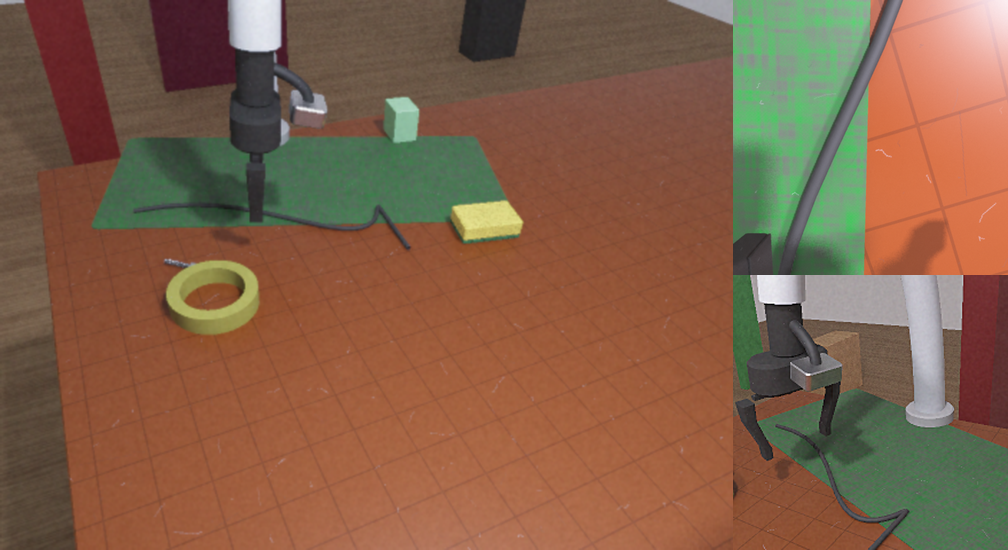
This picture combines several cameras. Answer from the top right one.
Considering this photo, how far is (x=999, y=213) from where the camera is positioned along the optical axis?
17.4cm

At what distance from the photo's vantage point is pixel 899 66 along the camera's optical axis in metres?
0.161

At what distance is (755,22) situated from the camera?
160 mm

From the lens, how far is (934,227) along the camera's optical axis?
17.8 centimetres

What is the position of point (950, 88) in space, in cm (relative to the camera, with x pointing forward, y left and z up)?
(16.2, -3.9, 2.4)

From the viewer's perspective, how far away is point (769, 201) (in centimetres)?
17.8

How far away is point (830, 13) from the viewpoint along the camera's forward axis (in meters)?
0.157

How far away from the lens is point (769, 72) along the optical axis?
0.164 metres

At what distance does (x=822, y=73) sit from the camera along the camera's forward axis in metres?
0.163

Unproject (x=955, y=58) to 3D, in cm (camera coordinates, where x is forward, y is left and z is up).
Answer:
(15.9, -4.1, 3.8)

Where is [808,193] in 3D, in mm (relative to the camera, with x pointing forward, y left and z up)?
(169, 31, -28)

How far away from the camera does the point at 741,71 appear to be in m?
0.165

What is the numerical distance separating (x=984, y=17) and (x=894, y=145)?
7.5 cm

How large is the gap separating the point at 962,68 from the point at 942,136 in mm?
35
